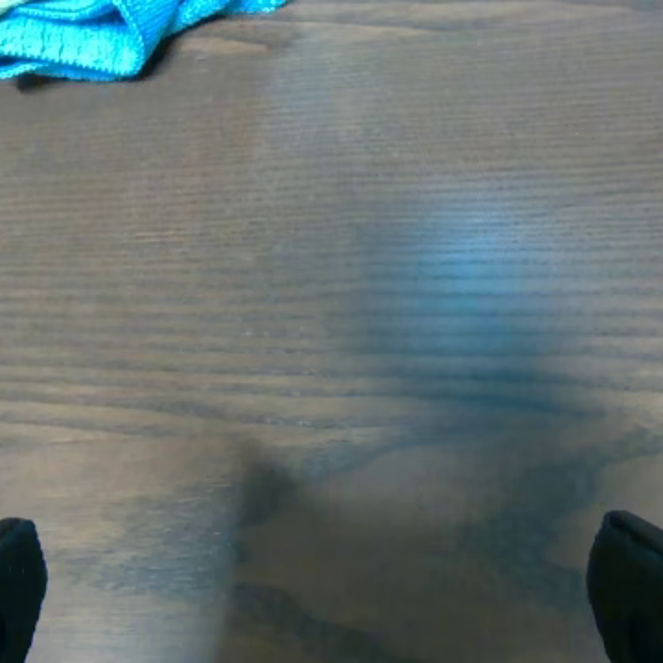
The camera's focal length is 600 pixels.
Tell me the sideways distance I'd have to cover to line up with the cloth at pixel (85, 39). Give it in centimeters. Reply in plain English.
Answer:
The horizontal offset in the image from the tool tip to the cloth at pixel (85, 39) is 9.4 centimeters to the left.
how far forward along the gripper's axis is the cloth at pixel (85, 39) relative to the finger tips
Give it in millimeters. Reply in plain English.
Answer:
The cloth at pixel (85, 39) lies ahead of the gripper tips, along the gripper axis, by 214 millimeters.
